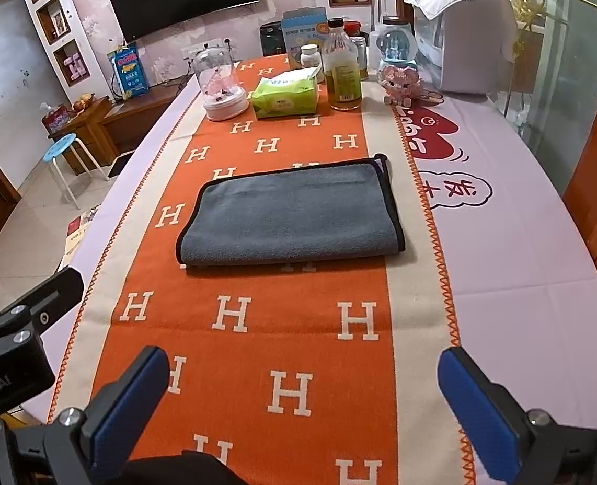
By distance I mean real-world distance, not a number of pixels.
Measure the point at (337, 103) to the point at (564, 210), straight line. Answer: Approximately 49.8 centimeters.
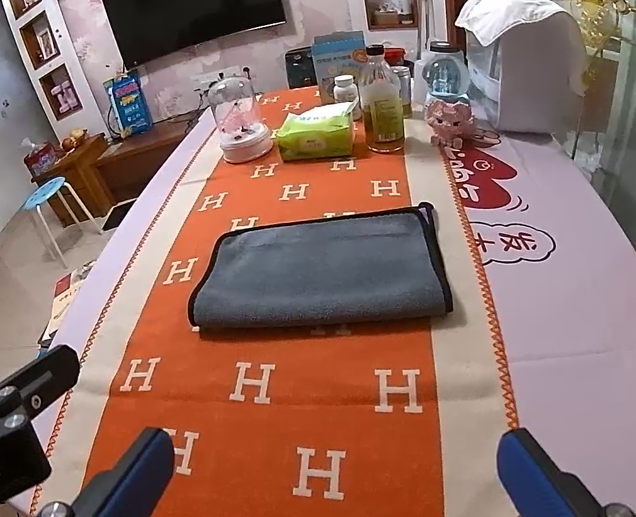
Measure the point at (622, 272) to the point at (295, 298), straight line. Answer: Approximately 44.0 centimeters.
